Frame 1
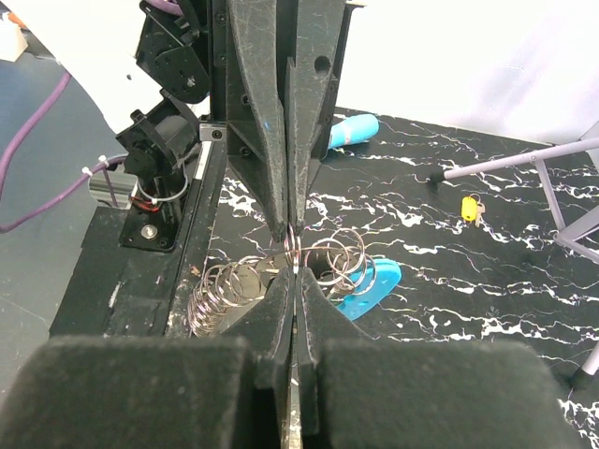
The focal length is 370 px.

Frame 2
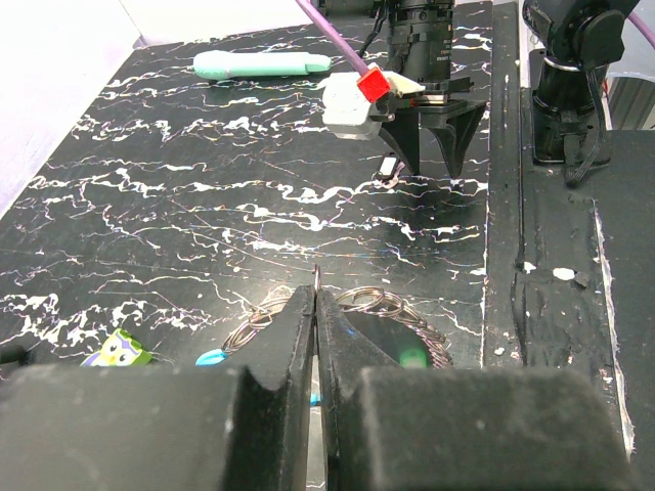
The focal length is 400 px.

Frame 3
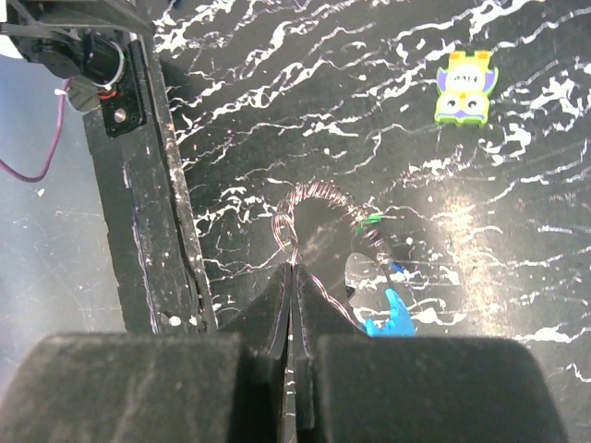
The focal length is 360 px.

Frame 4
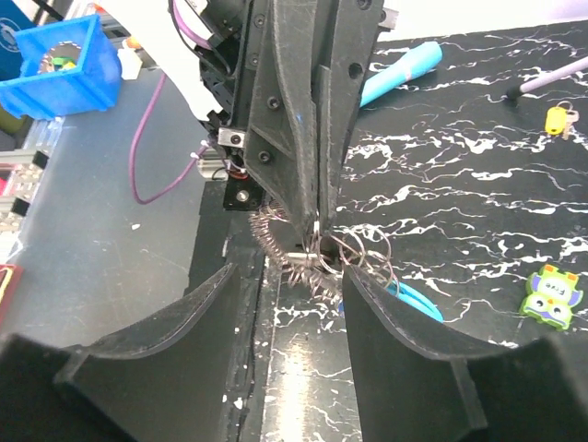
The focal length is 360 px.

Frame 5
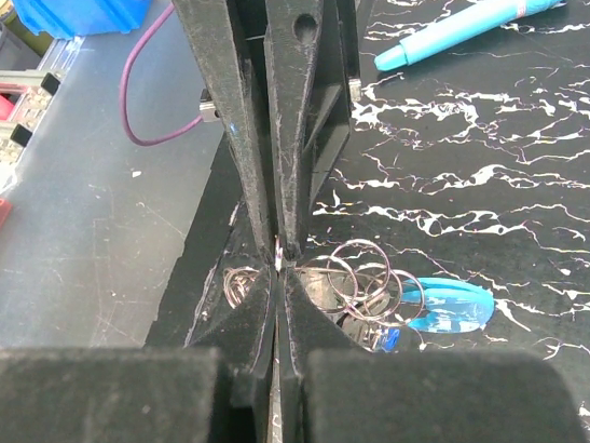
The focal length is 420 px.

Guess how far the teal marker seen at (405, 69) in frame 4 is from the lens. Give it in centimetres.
59.3
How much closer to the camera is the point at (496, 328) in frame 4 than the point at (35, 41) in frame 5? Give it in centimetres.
126.6
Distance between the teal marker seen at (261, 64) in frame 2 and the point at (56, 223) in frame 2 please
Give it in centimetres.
38.9
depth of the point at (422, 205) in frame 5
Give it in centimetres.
45.8
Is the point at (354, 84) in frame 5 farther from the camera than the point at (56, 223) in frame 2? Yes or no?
No.
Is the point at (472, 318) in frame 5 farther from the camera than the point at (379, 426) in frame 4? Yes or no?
Yes.
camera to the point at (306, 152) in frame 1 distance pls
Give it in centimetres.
16.1
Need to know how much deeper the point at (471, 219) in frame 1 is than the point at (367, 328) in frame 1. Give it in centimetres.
12.5
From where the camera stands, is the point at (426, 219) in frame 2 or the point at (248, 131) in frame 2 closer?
point at (426, 219) in frame 2
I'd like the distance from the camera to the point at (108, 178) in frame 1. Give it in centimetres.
51.6
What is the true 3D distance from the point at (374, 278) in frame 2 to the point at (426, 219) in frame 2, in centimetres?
8.7
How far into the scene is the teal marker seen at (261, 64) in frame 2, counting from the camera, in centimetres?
62.9
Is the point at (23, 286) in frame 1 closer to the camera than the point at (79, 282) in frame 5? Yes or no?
Yes.
